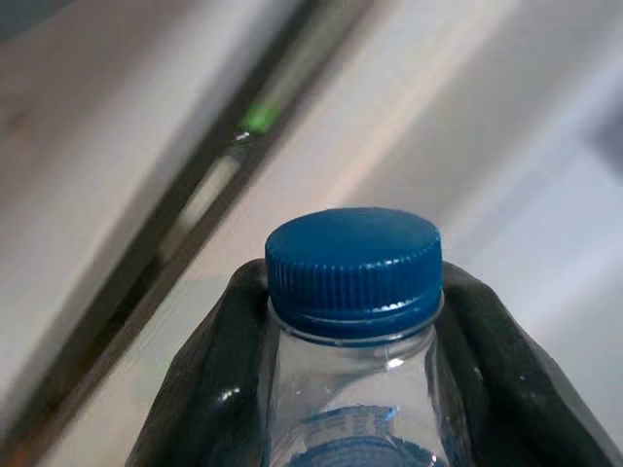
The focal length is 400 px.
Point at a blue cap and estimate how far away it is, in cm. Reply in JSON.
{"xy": [352, 261], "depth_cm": 6.0}
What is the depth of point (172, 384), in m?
0.06
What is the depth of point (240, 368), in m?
0.06
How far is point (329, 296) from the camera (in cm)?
6.0
